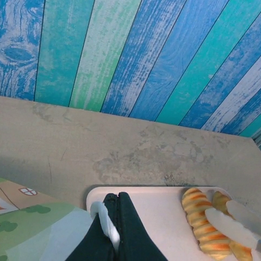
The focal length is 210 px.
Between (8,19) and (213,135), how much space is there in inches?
26.80

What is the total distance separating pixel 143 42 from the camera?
1.697 feet

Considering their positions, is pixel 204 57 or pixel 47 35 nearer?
pixel 47 35

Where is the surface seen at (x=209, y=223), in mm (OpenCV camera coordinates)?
(161, 188, 438)

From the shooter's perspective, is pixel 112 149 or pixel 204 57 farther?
pixel 204 57

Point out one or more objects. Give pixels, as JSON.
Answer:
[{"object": "paper bag", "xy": [6, 225]}]

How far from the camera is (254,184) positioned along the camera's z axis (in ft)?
2.144

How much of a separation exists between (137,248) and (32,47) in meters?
0.518

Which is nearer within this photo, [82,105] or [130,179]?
[130,179]

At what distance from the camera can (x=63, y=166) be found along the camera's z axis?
0.444 meters

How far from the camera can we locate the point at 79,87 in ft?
1.860

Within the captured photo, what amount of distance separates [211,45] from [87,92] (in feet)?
1.137

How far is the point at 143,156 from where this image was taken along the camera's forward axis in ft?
1.829

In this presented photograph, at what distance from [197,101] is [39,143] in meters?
0.491

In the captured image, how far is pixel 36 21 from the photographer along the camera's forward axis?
433 millimetres

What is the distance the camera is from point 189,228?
0.459 meters

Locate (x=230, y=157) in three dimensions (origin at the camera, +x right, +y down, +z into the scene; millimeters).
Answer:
(322, 87, 705)

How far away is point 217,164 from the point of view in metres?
0.656
